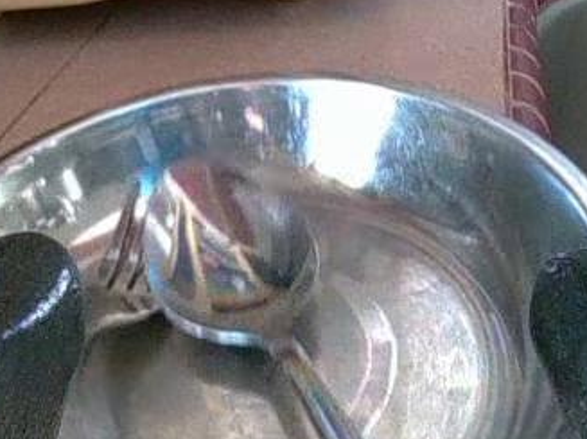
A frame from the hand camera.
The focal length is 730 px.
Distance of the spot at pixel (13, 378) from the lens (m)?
0.075 m, roughly.

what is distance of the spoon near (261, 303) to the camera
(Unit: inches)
Roughly 6.8 in.

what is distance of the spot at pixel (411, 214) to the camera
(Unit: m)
The depth is 0.184 m.

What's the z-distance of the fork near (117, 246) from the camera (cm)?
About 18.8 cm.

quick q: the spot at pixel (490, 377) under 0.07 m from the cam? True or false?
false

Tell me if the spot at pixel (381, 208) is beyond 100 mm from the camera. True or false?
true

